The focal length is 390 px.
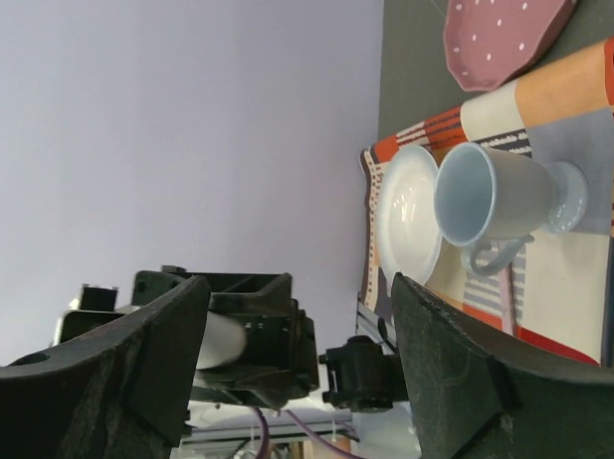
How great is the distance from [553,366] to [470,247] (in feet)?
0.880

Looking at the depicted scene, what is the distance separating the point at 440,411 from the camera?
0.321ft

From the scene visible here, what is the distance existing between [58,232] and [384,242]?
57.9 cm

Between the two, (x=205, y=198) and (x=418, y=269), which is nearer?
(x=418, y=269)

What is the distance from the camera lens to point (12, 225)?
0.685 metres

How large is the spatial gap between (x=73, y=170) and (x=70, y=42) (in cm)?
22.4

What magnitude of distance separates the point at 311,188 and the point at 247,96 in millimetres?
218

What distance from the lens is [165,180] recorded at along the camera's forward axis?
735 mm

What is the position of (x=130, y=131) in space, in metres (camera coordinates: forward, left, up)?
(0.715, 0.324, 0.180)

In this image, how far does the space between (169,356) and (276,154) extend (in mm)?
695

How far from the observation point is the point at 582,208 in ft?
1.025

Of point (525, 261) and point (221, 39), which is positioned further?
point (221, 39)

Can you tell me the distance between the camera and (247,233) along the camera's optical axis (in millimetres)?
778

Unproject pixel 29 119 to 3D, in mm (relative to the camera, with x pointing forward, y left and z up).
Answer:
(677, 485, 192)

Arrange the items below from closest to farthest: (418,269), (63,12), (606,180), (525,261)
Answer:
(606,180) → (525,261) → (418,269) → (63,12)

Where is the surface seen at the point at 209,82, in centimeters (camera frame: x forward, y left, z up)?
(73.9, 18.5, 27.8)

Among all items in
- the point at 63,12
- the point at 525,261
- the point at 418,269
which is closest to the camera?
the point at 525,261

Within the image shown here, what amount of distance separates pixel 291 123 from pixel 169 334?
0.713 meters

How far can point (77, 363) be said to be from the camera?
7.0 centimetres

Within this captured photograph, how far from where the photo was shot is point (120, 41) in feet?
2.298

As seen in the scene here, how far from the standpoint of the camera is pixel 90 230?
0.713 meters

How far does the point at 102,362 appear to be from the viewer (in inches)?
2.87
